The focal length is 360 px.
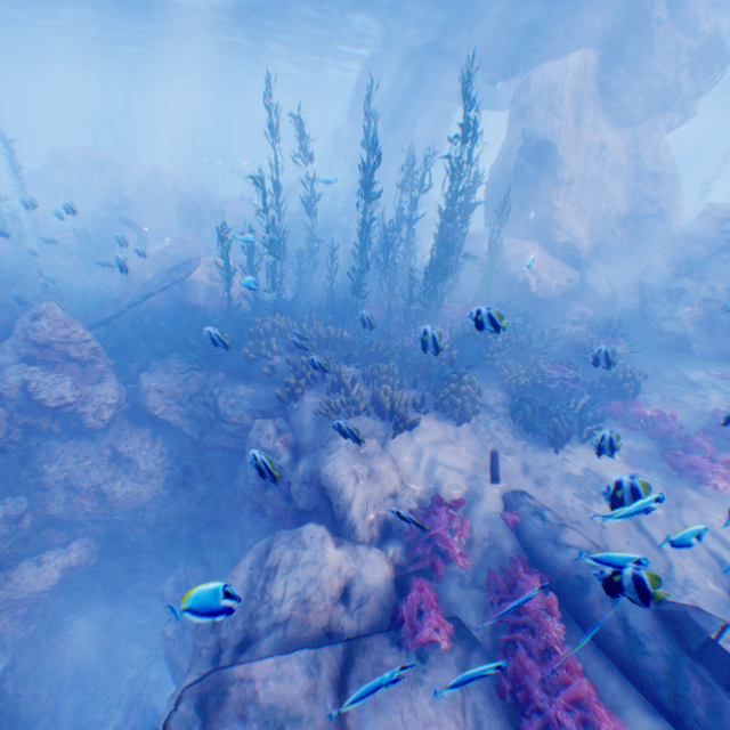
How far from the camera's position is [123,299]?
13484 millimetres

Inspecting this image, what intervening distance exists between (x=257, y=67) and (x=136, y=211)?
2107 cm

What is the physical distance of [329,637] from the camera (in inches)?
229

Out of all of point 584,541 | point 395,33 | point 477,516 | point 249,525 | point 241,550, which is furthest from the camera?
point 395,33

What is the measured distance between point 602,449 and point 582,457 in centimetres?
438

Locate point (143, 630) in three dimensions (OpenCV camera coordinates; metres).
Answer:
(-8.30, 9.92, 13.66)

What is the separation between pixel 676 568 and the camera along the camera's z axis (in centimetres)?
701

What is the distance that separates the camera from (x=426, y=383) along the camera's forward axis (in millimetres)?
10938

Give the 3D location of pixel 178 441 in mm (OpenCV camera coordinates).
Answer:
(-5868, 2422, 11484)

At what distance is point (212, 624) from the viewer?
6.47m

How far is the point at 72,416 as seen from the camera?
999cm

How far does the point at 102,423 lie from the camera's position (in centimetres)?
1023

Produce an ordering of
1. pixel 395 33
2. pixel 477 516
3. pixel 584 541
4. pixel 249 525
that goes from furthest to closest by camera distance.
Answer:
pixel 395 33, pixel 249 525, pixel 477 516, pixel 584 541

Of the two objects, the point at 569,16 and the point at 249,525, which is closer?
the point at 249,525

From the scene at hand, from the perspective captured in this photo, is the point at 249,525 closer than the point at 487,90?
Yes

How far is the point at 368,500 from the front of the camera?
7.50 metres

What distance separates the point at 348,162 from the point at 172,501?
111 ft

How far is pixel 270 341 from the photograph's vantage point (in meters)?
12.7

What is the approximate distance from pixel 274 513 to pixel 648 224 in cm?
2049

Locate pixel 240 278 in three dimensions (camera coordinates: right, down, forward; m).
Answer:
(-5.42, -3.74, 15.84)

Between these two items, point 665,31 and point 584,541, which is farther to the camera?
point 665,31

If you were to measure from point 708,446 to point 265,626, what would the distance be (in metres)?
11.4

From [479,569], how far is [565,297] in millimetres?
13694
